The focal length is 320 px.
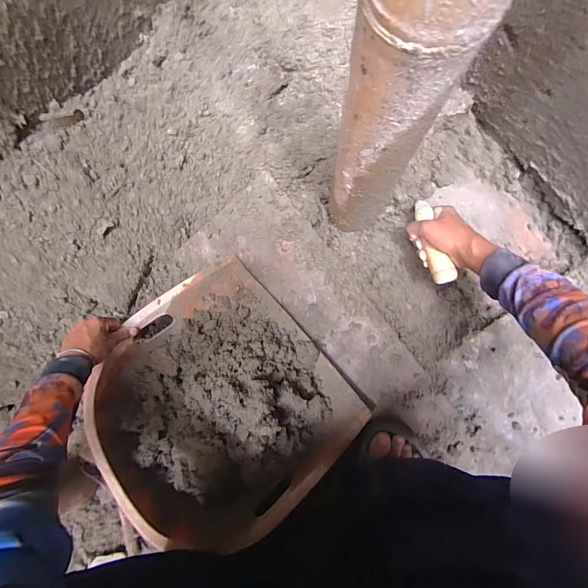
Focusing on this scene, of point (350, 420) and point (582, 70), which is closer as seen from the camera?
point (582, 70)

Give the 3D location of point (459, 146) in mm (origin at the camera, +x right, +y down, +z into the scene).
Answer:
(278, -249, 545)

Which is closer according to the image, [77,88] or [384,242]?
[384,242]

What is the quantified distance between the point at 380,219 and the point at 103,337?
0.50m

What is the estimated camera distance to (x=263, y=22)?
562mm

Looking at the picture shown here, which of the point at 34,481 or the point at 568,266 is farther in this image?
the point at 568,266

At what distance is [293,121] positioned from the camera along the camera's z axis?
59.6 cm

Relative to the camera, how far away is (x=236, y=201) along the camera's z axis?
601 millimetres

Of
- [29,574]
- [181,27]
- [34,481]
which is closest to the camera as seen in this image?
[29,574]

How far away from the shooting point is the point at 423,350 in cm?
56.7

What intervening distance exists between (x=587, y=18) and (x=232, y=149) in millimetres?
515

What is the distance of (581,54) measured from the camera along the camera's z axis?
35.9 cm

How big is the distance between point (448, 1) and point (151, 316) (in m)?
0.59

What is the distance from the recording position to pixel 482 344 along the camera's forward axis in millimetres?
540

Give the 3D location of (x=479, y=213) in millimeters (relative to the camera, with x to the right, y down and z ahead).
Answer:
(312, -136, 545)

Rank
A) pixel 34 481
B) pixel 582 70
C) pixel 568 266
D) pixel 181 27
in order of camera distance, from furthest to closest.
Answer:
pixel 181 27 → pixel 568 266 → pixel 582 70 → pixel 34 481

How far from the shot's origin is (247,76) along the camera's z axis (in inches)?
24.03

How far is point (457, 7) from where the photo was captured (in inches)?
6.35

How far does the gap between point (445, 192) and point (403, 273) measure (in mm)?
152

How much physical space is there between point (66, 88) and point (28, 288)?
410mm

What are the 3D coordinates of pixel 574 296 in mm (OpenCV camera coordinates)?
(286, 2, 331)

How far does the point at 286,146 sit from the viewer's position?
0.59m

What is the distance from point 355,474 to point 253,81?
0.73 m
